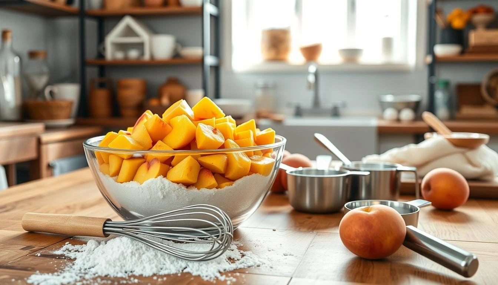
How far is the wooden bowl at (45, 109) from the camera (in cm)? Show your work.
Endpoints: (24, 109), (72, 110)
Physical size ≈ 27.9 cm
Size in pixels = sqrt((72 - 24)^2 + (110 - 109)^2) = 48 px
Focal length ≈ 500 px
Depth = focal length * physical size / size in pixels = 500 * 27.9 / 48 = 290.6 cm
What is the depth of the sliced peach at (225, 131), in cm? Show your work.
Endpoints: (220, 123), (233, 139)
Physical size ≈ 3.5 cm
Size in pixels = sqrt((233 - 220)^2 + (139 - 123)^2) = 21 px
Depth = focal length * physical size / size in pixels = 500 * 3.5 / 21 = 83.3 cm
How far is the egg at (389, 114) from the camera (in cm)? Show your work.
Endpoints: (382, 114), (398, 114)
Physical size ≈ 9.8 cm
Size in pixels = 398 - 382 = 16 px
Depth = focal length * physical size / size in pixels = 500 * 9.8 / 16 = 306.2 cm
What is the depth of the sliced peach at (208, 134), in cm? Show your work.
Endpoints: (195, 137), (224, 137)
Physical size ≈ 4.4 cm
Size in pixels = 224 - 195 = 29 px
Depth = focal length * physical size / size in pixels = 500 * 4.4 / 29 = 75.9 cm
